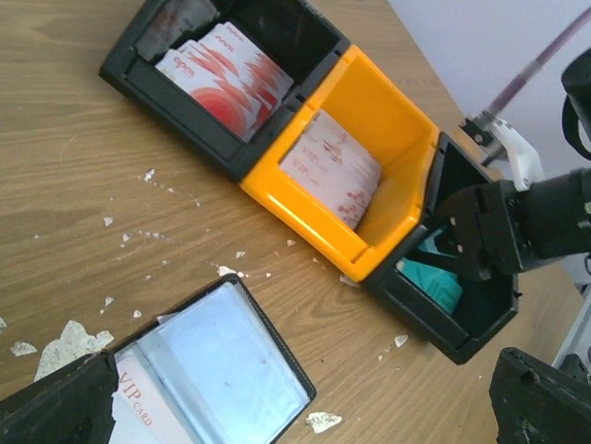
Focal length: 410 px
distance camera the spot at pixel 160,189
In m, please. Approximately 0.29 m.
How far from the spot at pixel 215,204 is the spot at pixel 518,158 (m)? Approximately 0.23 m.
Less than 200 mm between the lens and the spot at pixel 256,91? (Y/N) N.
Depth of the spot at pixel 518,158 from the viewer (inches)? Approximately 12 in.
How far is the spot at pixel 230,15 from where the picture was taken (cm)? Approximately 40 cm.
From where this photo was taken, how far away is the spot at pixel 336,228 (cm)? Approximately 31 cm.
